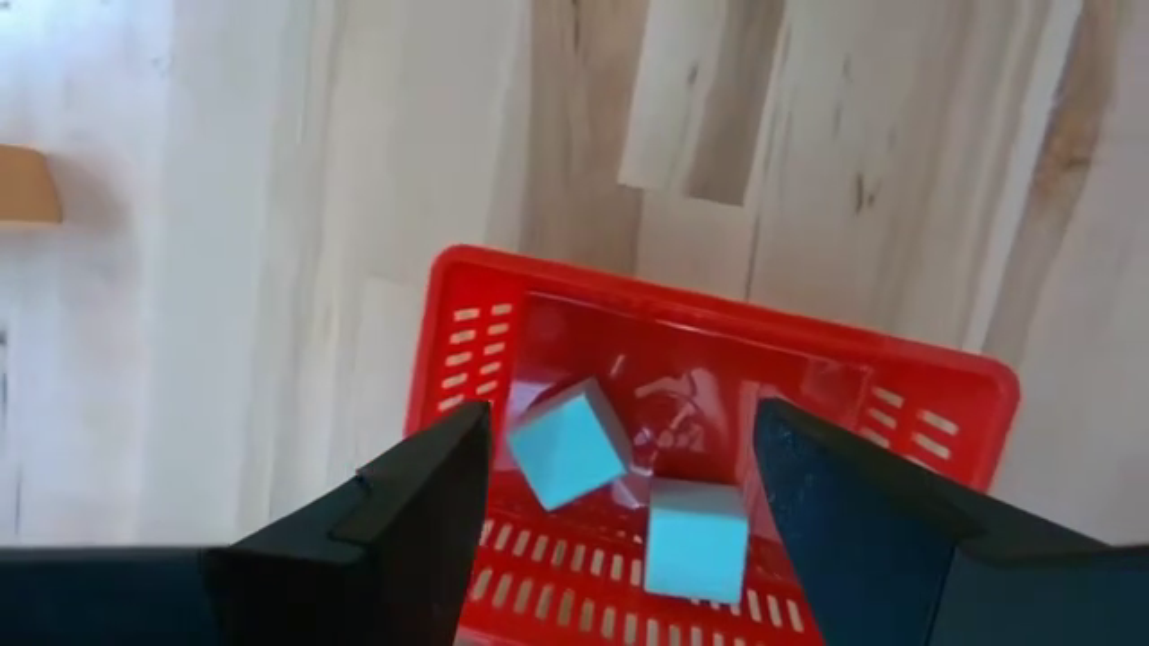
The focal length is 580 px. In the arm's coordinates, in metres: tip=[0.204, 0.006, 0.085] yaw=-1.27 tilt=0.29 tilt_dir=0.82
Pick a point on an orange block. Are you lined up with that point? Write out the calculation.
Orange block: at (29, 200)
Going straight down, the gripper lands at: (649, 354)
Gap right in the image ≈ -0.243 m
Gap up in the image ≈ 0.058 m
Image right, in the arm's axes = (cos(yaw), sin(yaw)) = (cos(-1.27), sin(-1.27)) = (0.296, -0.955)
Image up, in the arm's axes = (-sin(yaw), cos(yaw)) = (0.955, 0.296)
Move = gap right * image right + gap up * image up = -0.243 * (0.296, -0.955) + 0.058 * (0.955, 0.296) = (-0.017, 0.249) m
Goal = tip + move = (0.204, 0.006) + (-0.017, 0.249) = (0.187, 0.255) m
Length of the move = sqrt((-0.017)^2 + 0.249^2) = 0.250 m
Lined up (within 0.02 m)? 0.250 >= 0.02, so no
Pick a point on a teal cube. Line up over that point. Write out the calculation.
Teal cube: at (701, 523)
Going straight down, the gripper lands at: (649, 354)
Gap right in the image ≈ 0.018 m
Gap up in the image ≈ -0.051 m
Image right, in the arm's axes = (cos(yaw), sin(yaw)) = (cos(-1.27), sin(-1.27)) = (0.296, -0.955)
Image up, in the arm's axes = (-sin(yaw), cos(yaw)) = (0.955, 0.296)
Move = gap right * image right + gap up * image up = 0.018 * (0.296, -0.955) + (-0.051) * (0.955, 0.296) = (-0.043, -0.032) m
Goal = tip + move = (0.204, 0.006) + (-0.043, -0.032) = (0.161, -0.026) m
Length of the move = sqrt((-0.043)^2 + (-0.032)^2) = 0.054 m
Lined up to begin with (within 0.02 m)? 0.054 >= 0.02, so no
